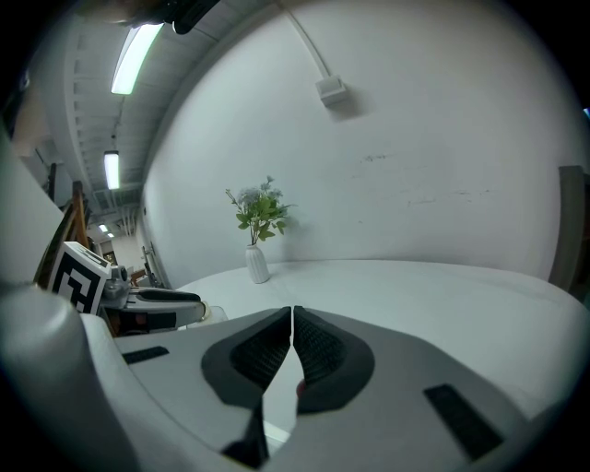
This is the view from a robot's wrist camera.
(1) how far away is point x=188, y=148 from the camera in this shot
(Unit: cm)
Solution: 76.3 cm
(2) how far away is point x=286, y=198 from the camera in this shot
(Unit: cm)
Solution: 50.6 cm
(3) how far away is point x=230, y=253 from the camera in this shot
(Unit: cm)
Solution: 76.0 cm
